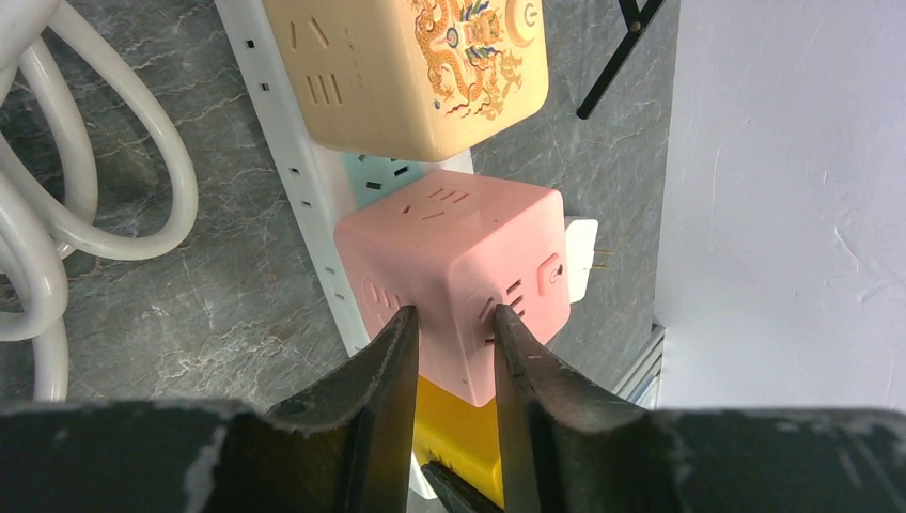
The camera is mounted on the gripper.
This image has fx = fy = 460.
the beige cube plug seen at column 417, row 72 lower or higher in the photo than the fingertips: higher
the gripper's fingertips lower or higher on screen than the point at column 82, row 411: higher
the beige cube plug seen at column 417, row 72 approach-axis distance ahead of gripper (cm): 2.1
